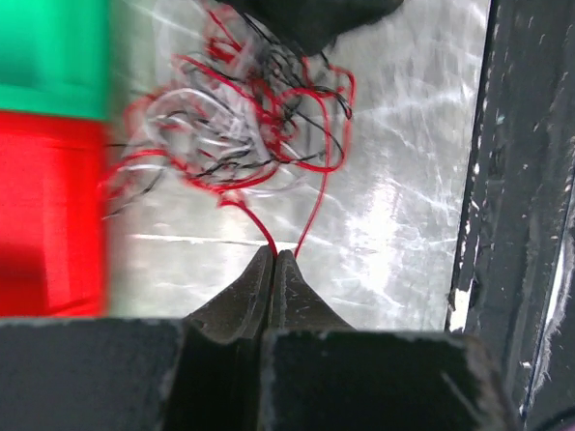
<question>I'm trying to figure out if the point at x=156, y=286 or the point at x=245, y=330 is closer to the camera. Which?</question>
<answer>point at x=245, y=330</answer>
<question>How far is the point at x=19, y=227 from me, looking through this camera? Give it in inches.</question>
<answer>9.8</answer>
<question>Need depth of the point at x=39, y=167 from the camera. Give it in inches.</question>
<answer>9.5</answer>
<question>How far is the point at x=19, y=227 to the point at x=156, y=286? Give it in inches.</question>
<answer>3.8</answer>
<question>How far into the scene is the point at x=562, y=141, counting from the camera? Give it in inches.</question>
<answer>8.9</answer>
